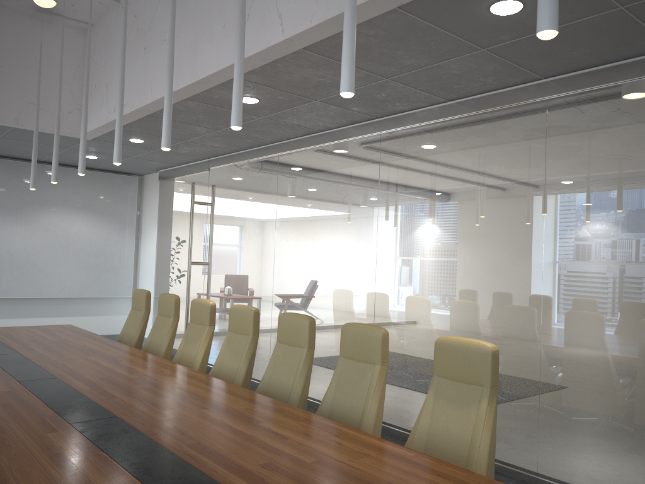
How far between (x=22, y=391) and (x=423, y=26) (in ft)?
12.1

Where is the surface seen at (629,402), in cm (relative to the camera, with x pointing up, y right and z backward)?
(-121, 233, -423)

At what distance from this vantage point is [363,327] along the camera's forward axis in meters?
3.95

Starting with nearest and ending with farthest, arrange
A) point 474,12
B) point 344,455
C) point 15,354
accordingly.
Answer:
point 344,455 < point 474,12 < point 15,354

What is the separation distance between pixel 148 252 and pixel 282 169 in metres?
4.69

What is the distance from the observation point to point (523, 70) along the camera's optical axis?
466 cm

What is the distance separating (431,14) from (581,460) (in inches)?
142

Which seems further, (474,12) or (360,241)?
(360,241)

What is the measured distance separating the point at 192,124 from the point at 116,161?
88.7 inches

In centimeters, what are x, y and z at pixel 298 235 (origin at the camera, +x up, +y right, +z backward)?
(9, -32, -747)

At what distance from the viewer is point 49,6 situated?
1807 mm

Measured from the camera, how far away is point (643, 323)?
419cm

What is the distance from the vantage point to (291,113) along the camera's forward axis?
633cm

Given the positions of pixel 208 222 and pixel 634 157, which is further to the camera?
pixel 208 222

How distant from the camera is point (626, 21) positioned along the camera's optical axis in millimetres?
3685

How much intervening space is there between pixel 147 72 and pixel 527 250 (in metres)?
4.41

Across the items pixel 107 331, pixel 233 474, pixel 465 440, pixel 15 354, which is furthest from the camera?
pixel 107 331

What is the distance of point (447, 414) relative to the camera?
133 inches

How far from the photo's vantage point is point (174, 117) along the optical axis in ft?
22.0

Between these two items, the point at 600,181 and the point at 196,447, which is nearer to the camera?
the point at 196,447

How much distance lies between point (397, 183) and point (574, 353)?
101 inches

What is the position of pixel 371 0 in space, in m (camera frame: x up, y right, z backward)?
(1.52, 0.31, -3.51)

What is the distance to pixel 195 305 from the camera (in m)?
5.84
